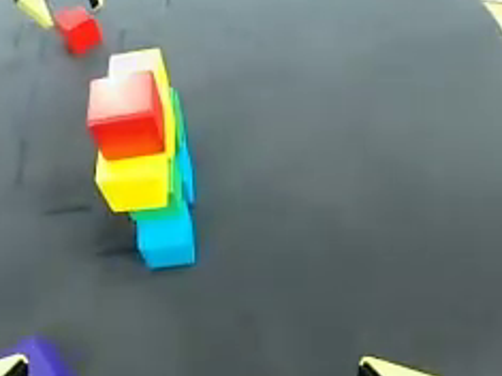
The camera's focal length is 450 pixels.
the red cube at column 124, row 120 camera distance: 8 inches
